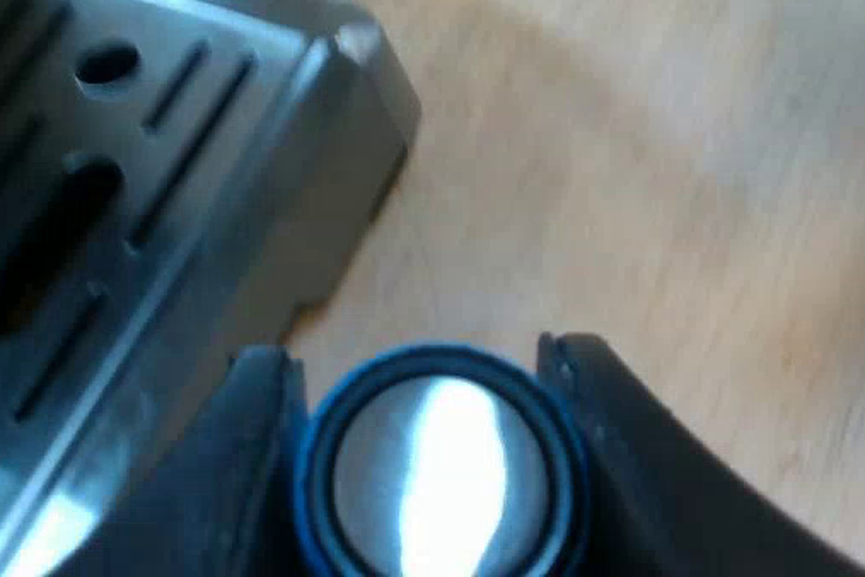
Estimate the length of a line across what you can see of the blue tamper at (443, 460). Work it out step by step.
Real size ≈ 2.5 cm
Endpoints: (297, 460), (586, 460)
Size in the image = 586 - 297 = 289 px
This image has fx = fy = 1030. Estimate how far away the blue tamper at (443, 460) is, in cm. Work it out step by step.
Depth = focal length × real size / size in the image = 1030 × 2.5 / 289 = 8.9 cm
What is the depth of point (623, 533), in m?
0.081
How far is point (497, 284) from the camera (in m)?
0.309
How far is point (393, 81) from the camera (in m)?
0.308
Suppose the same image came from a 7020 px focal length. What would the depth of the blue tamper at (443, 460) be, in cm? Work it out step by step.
Depth = focal length × real size / size in the image = 7020 × 2.5 / 289 = 60.7 cm
